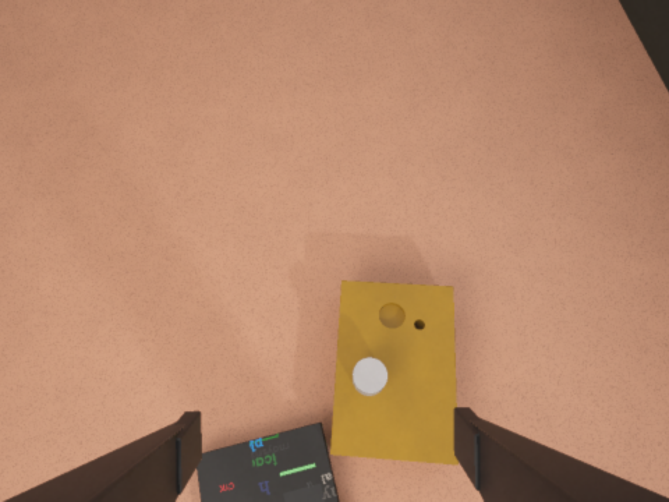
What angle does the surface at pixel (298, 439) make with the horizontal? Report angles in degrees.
0°
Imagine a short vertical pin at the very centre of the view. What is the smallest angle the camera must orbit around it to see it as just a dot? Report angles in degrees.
21°
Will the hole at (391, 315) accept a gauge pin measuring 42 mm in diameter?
no
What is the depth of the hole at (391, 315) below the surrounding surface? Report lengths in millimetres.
8 mm
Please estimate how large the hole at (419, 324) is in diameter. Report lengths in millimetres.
11 mm
